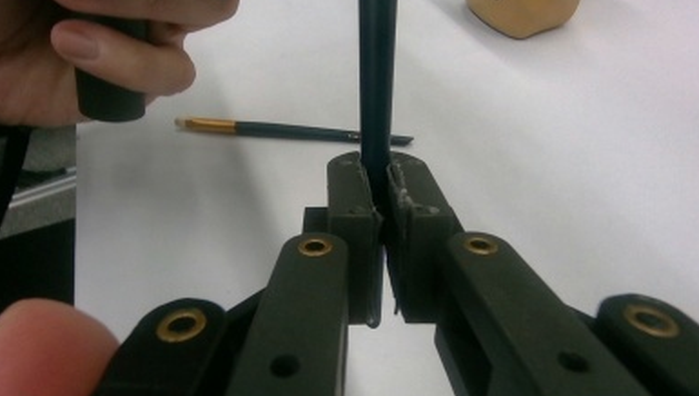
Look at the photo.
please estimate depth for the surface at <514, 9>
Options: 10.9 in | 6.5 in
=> 10.9 in
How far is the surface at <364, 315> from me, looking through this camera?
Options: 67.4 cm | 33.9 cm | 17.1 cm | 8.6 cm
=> 8.6 cm
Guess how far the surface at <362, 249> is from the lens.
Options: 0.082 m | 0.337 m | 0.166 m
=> 0.082 m
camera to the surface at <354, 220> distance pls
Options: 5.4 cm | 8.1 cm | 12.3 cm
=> 8.1 cm
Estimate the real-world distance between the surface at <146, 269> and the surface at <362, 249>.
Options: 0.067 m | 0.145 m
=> 0.145 m
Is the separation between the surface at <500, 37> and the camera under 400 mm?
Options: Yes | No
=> Yes
